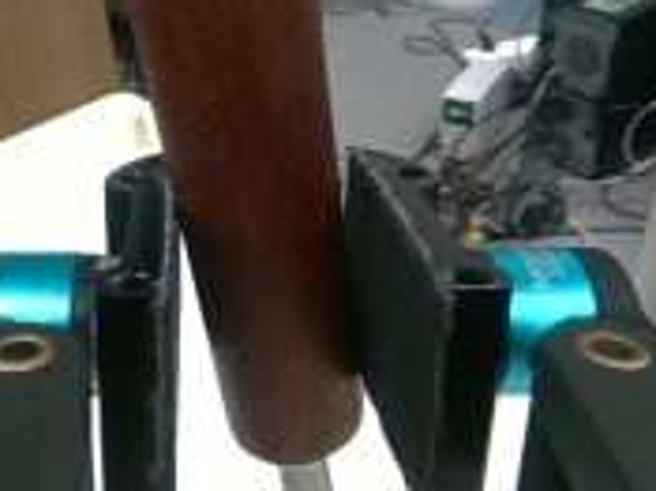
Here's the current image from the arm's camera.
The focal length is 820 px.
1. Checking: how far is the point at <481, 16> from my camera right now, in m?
Somewhere near 2.56 m.
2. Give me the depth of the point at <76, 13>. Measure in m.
2.08 m from the camera.
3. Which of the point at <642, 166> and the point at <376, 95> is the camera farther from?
It would be the point at <376, 95>.
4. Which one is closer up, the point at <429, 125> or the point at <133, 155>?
I'd say the point at <133, 155>.
